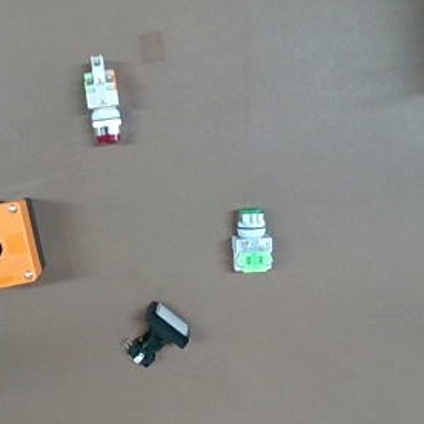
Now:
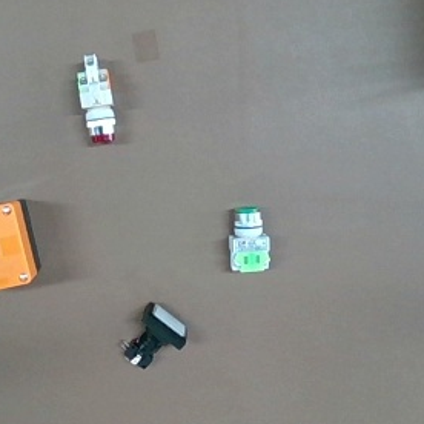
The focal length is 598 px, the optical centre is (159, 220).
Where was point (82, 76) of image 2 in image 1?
[88, 76]
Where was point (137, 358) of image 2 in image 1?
[140, 357]
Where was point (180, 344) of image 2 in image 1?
[183, 343]
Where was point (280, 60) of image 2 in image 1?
[284, 63]
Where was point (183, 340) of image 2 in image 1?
[186, 339]
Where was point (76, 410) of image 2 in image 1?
[78, 408]
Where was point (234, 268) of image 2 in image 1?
[236, 268]
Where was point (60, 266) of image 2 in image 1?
[65, 264]
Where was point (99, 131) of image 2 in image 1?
[104, 131]
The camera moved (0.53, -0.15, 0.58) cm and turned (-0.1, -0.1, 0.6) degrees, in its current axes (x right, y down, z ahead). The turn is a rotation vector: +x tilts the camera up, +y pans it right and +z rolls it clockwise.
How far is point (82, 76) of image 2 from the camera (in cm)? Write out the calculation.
In image 1: (88, 76)
Lens distortion: small
With the camera's turn undone = (88, 76) rotated by (0.1, 0.1, -0.6) degrees = (88, 76)
Shift in x = 88 − 82 = 6 px, too small to triangulate
Depth by eye ≈ 57.5 cm
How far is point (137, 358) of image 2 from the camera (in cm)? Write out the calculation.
In image 1: (140, 357)
Lens distortion: small
With the camera's turn undone = (140, 357) rotated by (0.1, 0.1, -0.6) degrees = (142, 356)
Shift in x = 142 − 137 = 5 px, too small to triangulate
Depth by eye ≈ 61.5 cm
